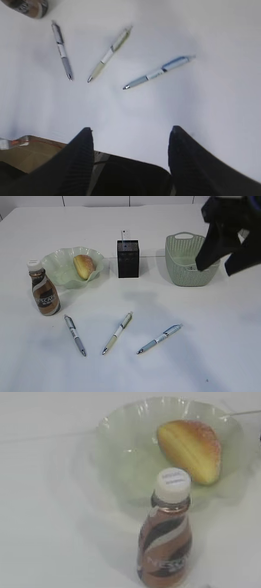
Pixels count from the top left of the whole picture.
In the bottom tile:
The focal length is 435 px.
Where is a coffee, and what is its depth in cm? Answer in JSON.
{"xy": [167, 540], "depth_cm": 42.9}
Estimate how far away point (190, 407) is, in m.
0.643
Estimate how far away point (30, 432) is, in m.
0.690
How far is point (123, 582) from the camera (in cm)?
51.1
